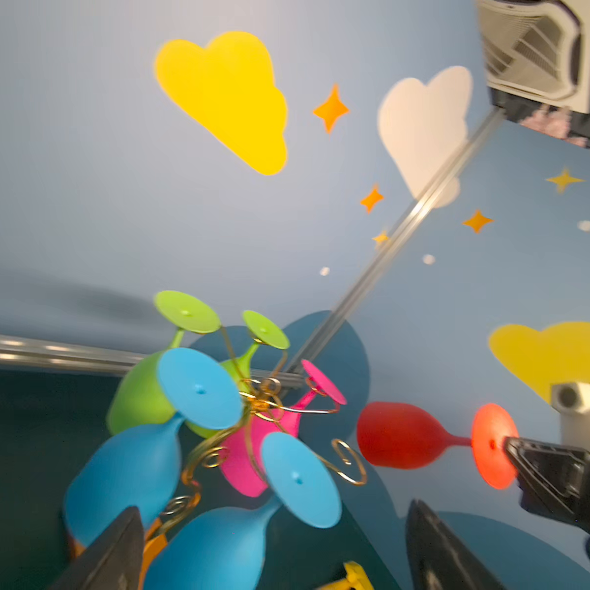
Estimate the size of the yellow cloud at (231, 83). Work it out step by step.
Actual size ~ 19.0 cm
Edges: (180, 40), (284, 128)
Apparent size = sqrt((284 - 180)**2 + (128 - 40)**2) = 136 px
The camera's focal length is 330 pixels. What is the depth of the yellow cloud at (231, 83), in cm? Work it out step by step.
Depth = focal length * actual size / apparent size = 330 * 19.0 / 136 = 46.1 cm
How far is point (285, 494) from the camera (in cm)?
22.0
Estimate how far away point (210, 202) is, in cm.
56.5
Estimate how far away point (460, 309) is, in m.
0.80
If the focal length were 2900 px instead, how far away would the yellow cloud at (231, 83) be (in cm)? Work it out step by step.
Depth = focal length * actual size / apparent size = 2900 * 19.0 / 136 = 405.1 cm
